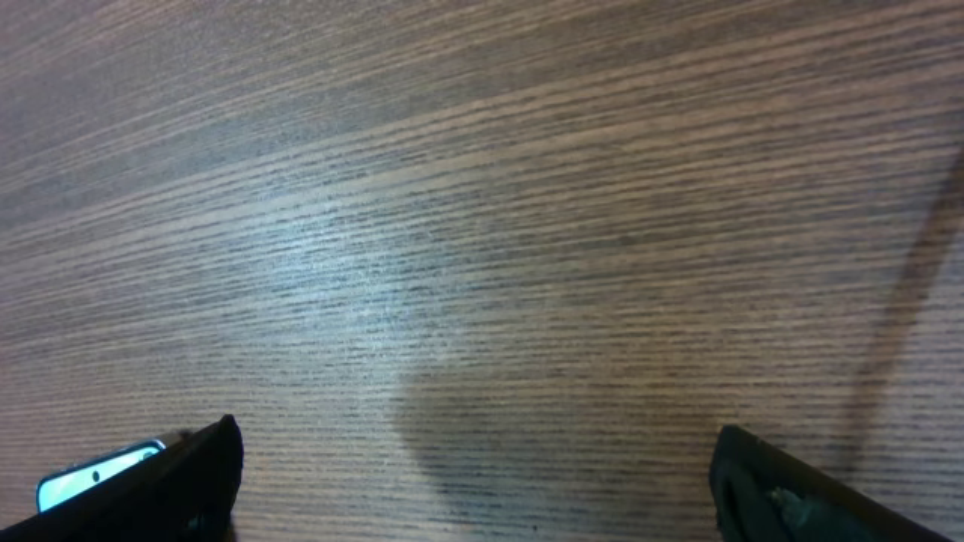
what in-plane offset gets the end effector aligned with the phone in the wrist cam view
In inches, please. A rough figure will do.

Shift it 5 inches left and 2 inches down.

